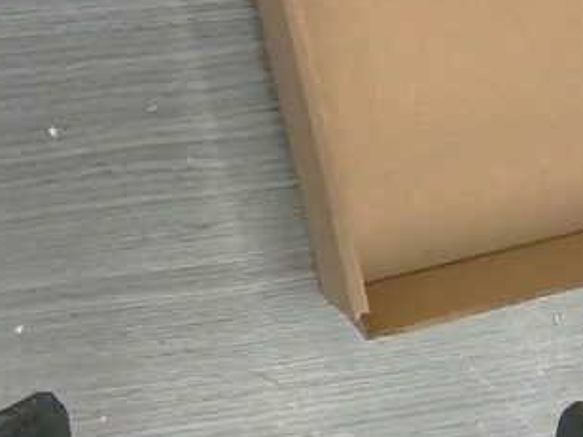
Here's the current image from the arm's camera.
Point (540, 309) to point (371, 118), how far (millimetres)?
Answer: 103
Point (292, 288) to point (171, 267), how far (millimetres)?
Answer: 47
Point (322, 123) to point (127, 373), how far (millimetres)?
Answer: 124
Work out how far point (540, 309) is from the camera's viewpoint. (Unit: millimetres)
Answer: 326
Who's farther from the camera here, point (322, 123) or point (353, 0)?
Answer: point (353, 0)
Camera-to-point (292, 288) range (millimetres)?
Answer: 315
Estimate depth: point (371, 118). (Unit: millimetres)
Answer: 314
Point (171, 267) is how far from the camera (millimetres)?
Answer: 309
